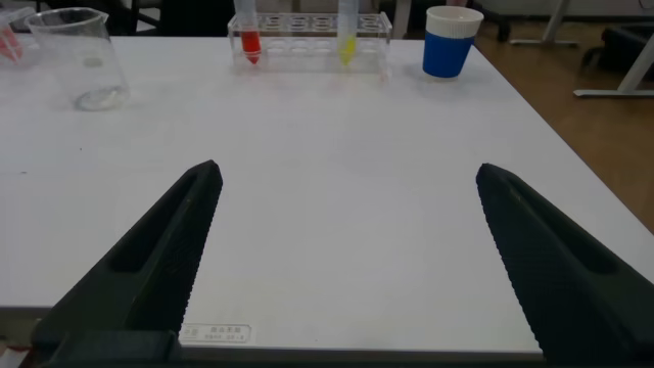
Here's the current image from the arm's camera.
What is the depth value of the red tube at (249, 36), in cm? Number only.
49.4
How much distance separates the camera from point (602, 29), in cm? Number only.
298.7
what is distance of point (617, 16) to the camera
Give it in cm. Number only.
316.9
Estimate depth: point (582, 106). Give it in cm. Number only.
193.9
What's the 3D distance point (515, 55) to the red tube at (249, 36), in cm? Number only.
267.5
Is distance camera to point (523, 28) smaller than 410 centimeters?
yes
